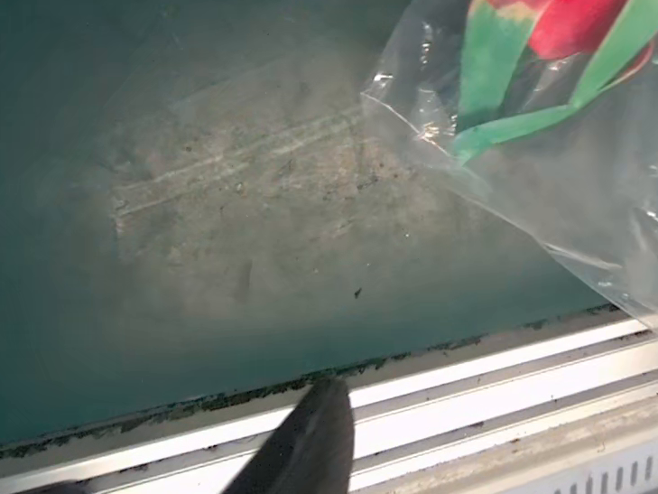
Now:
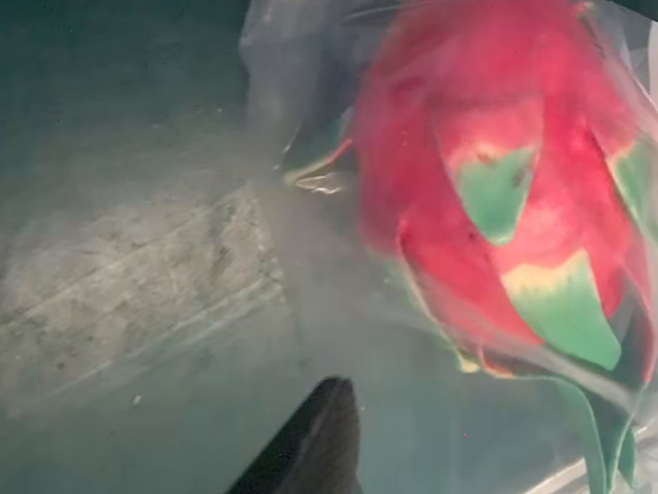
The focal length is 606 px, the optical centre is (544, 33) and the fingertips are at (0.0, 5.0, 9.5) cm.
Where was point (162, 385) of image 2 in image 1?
[254, 181]
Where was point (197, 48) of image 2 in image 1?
out of view
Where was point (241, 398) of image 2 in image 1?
[314, 204]
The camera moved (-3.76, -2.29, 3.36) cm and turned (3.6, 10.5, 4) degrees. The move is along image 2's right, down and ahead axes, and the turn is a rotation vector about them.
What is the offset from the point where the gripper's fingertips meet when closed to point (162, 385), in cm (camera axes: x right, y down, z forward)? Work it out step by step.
In image 1: (254, 181)
Lens distortion: small
Corrected for the turn = (254, 181) rotated by (-3.6, -10.5, -4) degrees = (109, 269)
Disparity in y = 269 − 385 = -116 px
Pixels from centre = 269 − 33 = 236 px
Depth = (focal length × move down − pixels from centre × move ahead) ÷ disparity = (606 × (-2.29) − 236 × 3.36) ÷ (-116) = (-1387.74 − 792.96) ÷ (-116) = -2180.7 ÷ (-116) = 18.8 cm
Right of the camera ≈ -11.9 cm
Down from the camera ≈ 10.1 cm
From the fingertips = (right, down, depth) − fingertips = (-11.9, 10.1, 18.8) − (0.0, 5.0, 9.5) = (-11.9, 5.1, 9.3) cm
Between the fingers? no
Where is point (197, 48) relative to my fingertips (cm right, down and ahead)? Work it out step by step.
In image 1: out of view, so can't triangulate
Depth ≈ 18.6 cm
Right of the camera = (x − centre x) × depth ÷ focal length = (197 − 544) × 18.6 ÷ 606 = -10.7 cm
Down from the camera = (y − centre y) × depth ÷ focal length = (48 − 33) × 18.6 ÷ 606 = 0.5 cm
From the fingertips = (right, down, depth) − fingertips = (-10.7, 0.5, 18.6) − (0.0, 5.0, 9.5) = (-10.7, -4.5, 9.1) cm
Between the fingers? no
